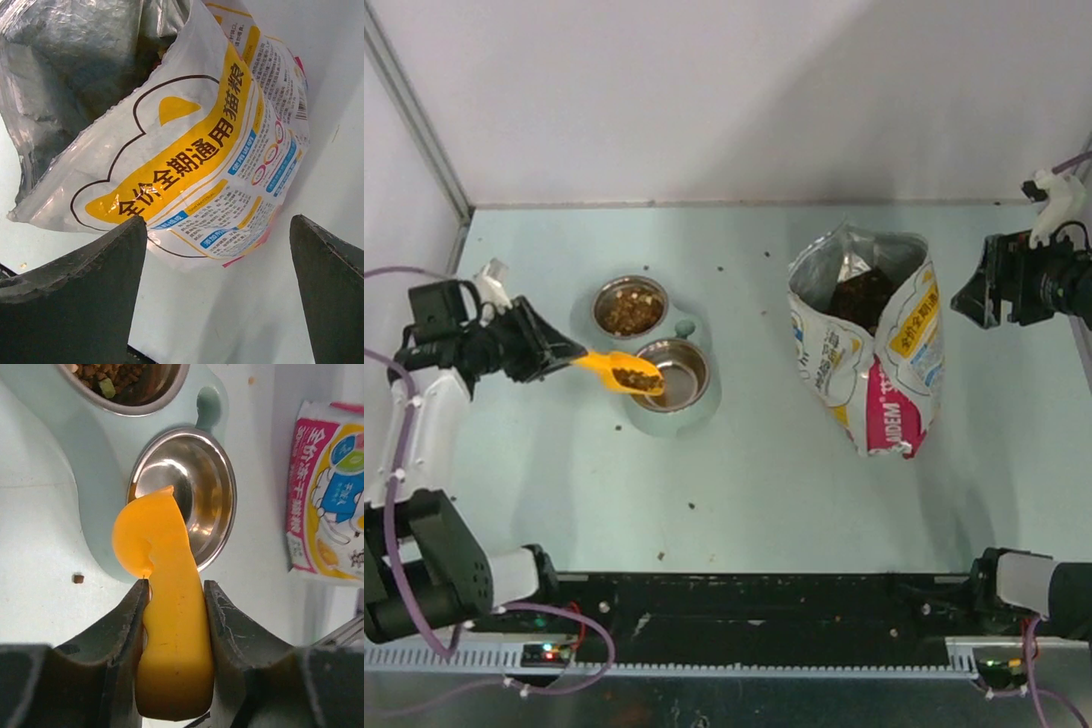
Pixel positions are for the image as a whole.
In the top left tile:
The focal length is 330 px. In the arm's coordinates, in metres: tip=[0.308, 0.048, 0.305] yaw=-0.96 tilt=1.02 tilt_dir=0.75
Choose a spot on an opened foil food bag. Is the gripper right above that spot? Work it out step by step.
Opened foil food bag: pixel (151, 129)
Where the gripper would land: (257, 221)
Error right in the picture ≈ -0.042 m
Error up in the picture ≈ 0.052 m
Picture right, in the arm's axes = (cos(yaw), sin(yaw)) = (cos(-0.96), sin(-0.96)) = (0.574, -0.819)
Picture up, in the arm's axes = (-sin(yaw), cos(yaw)) = (0.819, 0.574)
Move = error right × picture right + error up × picture up = -0.042 × (0.574, -0.819) + 0.052 × (0.819, 0.574) = (0.018, 0.064) m
Target = tip + move = (0.308, 0.048) + (0.018, 0.064) = (0.326, 0.112) m
Length of the move = √(0.018² + 0.064²) = 0.066 m
Lined up (within 0.02 m)? 0.066 ≥ 0.02, so no
